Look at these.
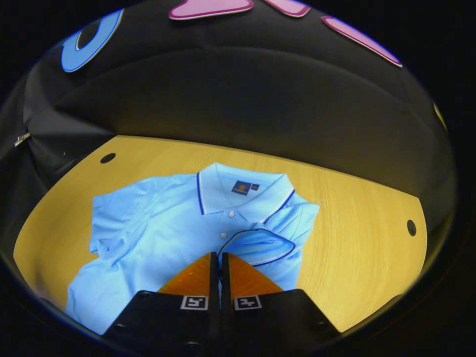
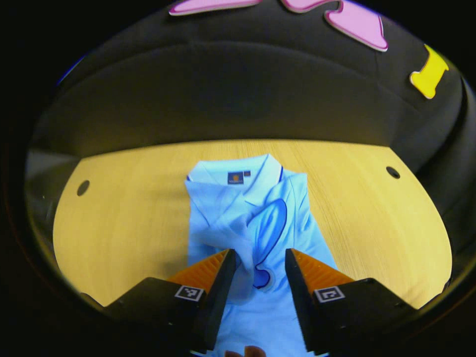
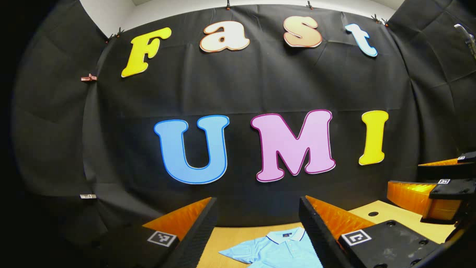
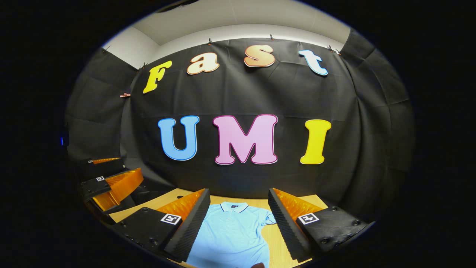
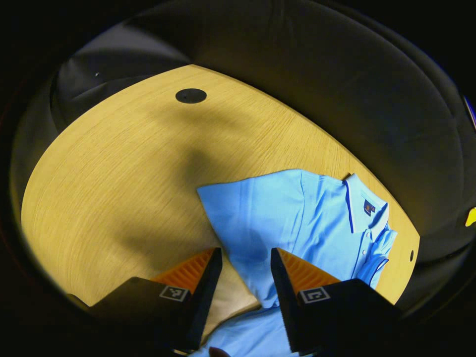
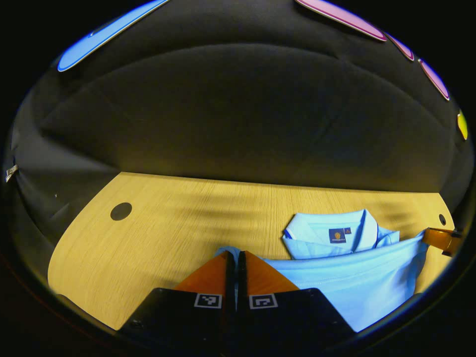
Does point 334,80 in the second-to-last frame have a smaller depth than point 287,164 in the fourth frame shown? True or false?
true
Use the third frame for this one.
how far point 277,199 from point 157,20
about 123.3 cm
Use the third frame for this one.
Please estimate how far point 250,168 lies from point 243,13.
about 84.9 cm
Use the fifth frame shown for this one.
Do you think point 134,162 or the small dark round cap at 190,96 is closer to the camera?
point 134,162
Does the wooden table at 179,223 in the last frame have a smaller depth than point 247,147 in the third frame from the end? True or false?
true
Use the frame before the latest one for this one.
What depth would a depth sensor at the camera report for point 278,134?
about 24.1 cm
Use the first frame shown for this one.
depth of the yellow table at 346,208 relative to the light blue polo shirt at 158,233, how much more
about 5.0 cm
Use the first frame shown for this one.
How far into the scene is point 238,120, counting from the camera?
about 28.0 cm
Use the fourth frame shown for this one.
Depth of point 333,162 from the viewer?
about 58.3 cm
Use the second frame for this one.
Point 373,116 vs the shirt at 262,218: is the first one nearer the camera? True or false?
false
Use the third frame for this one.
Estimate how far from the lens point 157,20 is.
about 68.1 cm
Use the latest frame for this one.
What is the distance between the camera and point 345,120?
about 14.3 cm
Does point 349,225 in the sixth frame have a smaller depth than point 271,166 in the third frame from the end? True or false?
true
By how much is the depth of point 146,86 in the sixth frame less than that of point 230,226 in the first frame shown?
8.4 cm
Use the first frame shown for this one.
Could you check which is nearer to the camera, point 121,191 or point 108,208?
point 108,208
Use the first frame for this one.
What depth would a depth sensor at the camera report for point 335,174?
about 32.3 cm
